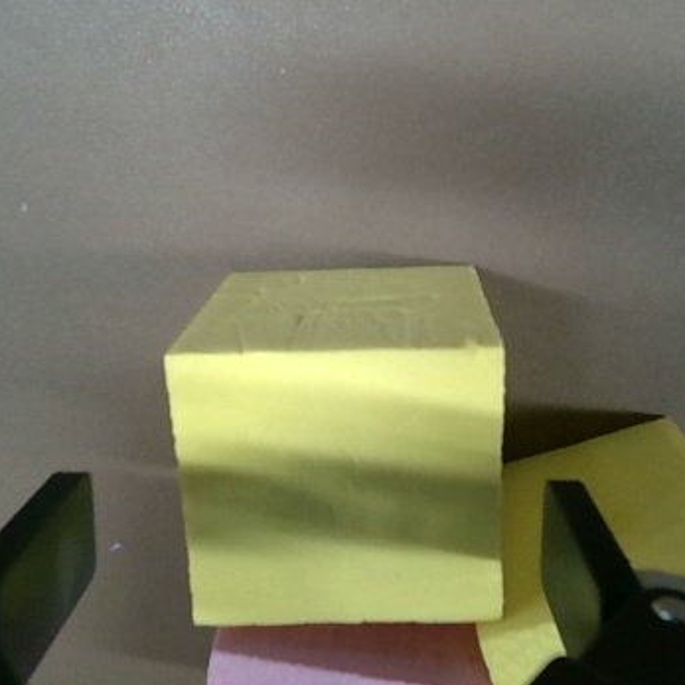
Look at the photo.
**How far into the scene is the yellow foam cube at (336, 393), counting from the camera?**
Its depth is about 0.146 m.

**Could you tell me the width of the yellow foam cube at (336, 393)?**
roughly 0.063 m

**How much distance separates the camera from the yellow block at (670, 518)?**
The camera is 0.168 m from the yellow block at (670, 518).

